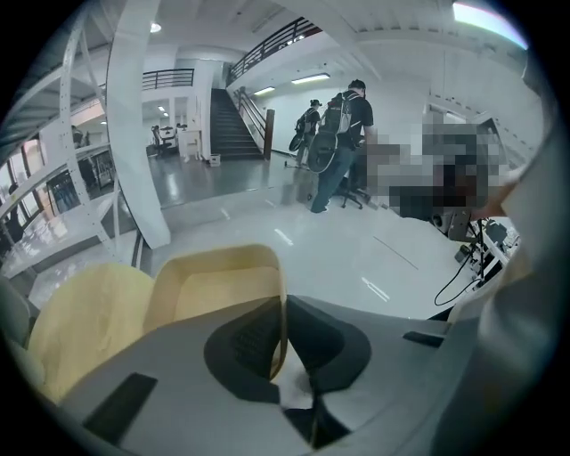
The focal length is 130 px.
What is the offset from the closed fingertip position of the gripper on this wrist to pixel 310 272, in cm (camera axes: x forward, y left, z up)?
(99.9, -21.7, -34.1)

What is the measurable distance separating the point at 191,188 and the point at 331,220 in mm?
1918

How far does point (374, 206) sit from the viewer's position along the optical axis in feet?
8.061

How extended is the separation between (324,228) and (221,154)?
113.53 inches

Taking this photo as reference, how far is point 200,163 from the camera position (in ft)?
8.286

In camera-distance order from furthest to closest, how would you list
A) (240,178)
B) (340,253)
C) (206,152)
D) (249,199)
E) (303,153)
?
(303,153) → (206,152) → (240,178) → (249,199) → (340,253)

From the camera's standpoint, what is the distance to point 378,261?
1292 millimetres

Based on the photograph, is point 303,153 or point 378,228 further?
point 303,153

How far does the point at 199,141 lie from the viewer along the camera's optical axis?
2.626 m

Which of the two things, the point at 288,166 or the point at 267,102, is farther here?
the point at 267,102

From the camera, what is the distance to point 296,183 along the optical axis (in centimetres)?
198.3

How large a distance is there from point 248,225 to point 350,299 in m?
1.257

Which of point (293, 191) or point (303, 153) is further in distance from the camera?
point (303, 153)

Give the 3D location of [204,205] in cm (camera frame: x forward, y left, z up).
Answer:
(132.1, 86.3, 23.8)

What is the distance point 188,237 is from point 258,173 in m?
1.540

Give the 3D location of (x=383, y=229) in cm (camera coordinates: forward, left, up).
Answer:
(185.5, -157.8, -3.3)

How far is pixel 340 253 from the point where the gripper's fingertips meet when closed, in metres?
1.381

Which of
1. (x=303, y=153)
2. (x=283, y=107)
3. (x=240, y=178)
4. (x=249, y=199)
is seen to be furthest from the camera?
(x=283, y=107)

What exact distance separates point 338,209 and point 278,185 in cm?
109.6

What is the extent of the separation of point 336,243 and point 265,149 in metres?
2.977

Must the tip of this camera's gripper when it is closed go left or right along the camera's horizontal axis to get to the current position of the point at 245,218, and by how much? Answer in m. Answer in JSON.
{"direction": "left", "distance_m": 0.486}

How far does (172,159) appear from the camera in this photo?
2863 millimetres

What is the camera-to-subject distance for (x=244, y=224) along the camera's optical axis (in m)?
1.518

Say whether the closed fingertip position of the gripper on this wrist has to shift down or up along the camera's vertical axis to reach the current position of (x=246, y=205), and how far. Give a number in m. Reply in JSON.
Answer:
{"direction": "up", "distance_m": 0.333}

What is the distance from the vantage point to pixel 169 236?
1147 millimetres

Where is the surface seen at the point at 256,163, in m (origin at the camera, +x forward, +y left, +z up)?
(2.826, 0.612, 1.440)

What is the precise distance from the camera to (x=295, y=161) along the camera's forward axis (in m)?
3.606
